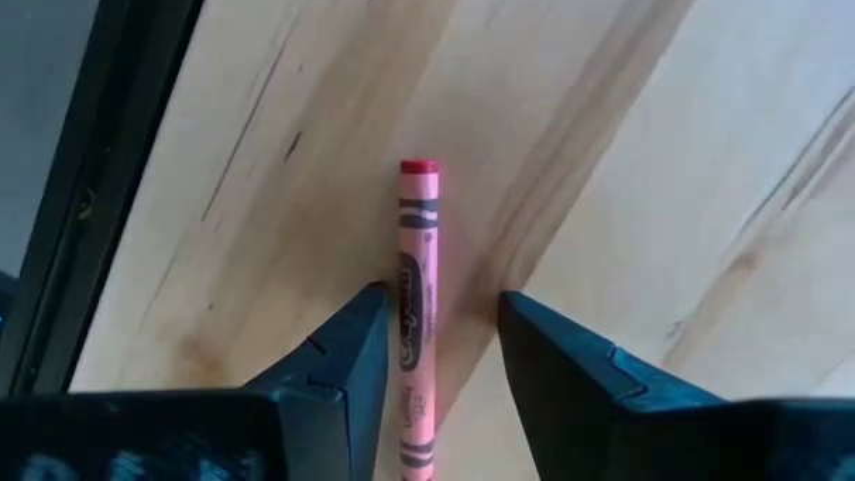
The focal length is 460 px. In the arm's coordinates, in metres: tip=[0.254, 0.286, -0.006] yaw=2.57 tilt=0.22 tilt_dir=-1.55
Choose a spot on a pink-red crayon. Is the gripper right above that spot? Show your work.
Pink-red crayon: pixel (418, 257)
Spot straight below the gripper: (456, 304)
Gap right in the image ≈ -0.009 m
Gap up in the image ≈ 0.013 m
Image right, in the arm's axes = (cos(yaw), sin(yaw)) = (cos(2.57), sin(2.57)) = (-0.841, 0.541)
Image up, in the arm's axes = (-sin(yaw), cos(yaw)) = (-0.541, -0.841)
Move = gap right × image right + gap up × image up = -0.009 × (-0.841, 0.541) + 0.013 × (-0.541, -0.841) = (0.001, -0.016) m
Goal = tip + move = (0.254, 0.286) + (0.001, -0.016) = (0.255, 0.270) m
Length of the move = √(0.001² + (-0.016)²) = 0.016 m
Lined up (within 0.02 m)? 0.016 < 0.02, so yes
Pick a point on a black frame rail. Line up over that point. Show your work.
Black frame rail: pixel (107, 184)
Spot straight below the gripper: (456, 304)
Gap right in the image ≈ -0.085 m
Gap up in the image ≈ 0.029 m
Image right, in the arm's axes = (cos(yaw), sin(yaw)) = (cos(2.57), sin(2.57)) = (-0.841, 0.541)
Image up, in the arm's axes = (-sin(yaw), cos(yaw)) = (-0.541, -0.841)
Move = gap right × image right + gap up × image up = -0.085 × (-0.841, 0.541) + 0.029 × (-0.541, -0.841) = (0.056, -0.070) m
Goal = tip + move = (0.254, 0.286) + (0.056, -0.070) = (0.310, 0.216) m
Length of the move = √(0.056² + (-0.070)²) = 0.090 m
Lined up to begin with (within 0.02 m)? 0.090 ≥ 0.02, so no
